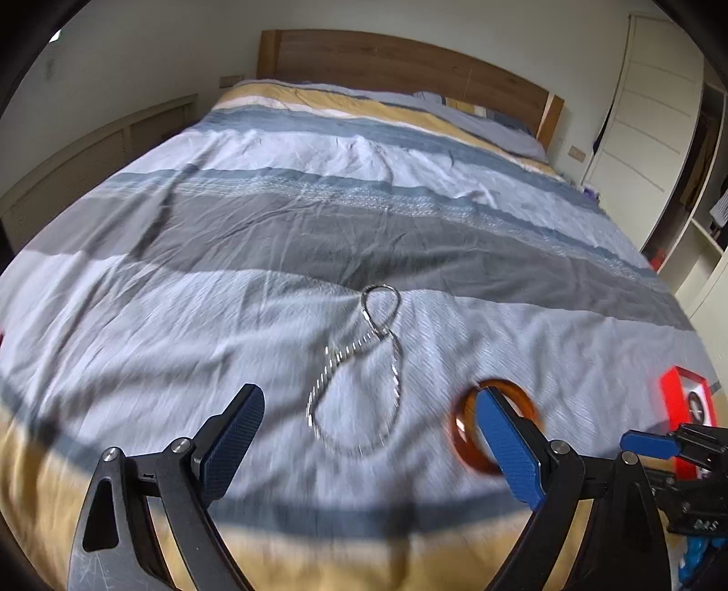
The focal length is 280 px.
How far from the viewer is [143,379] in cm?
14.3

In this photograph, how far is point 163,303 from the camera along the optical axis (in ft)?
0.62

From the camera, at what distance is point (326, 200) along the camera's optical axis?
1.160 ft

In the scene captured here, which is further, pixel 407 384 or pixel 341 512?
pixel 407 384

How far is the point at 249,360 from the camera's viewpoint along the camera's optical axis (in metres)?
0.18

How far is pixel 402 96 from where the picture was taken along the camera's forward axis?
103.1 centimetres

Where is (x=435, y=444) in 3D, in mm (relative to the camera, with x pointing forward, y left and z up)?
(165, -42, -88)

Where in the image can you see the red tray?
[678, 387]

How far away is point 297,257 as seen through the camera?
259mm

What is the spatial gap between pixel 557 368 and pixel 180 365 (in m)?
0.32

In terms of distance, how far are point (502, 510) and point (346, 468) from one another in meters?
0.11

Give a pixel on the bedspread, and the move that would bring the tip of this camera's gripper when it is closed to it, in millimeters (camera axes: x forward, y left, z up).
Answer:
[228, 281], offset (92, 124, 59)

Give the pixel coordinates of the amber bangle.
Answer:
(464, 440)

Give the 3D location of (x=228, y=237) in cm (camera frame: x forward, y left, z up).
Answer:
(26.3, 14.9, 7.6)

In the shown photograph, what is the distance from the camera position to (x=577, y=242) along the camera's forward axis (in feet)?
1.60

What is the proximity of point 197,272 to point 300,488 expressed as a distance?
0.660ft

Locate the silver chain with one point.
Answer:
[360,378]

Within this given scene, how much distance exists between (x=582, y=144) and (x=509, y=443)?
2.33 meters

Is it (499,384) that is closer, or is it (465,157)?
(499,384)

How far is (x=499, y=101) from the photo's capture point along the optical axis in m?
1.19

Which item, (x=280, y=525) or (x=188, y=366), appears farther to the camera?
(x=188, y=366)
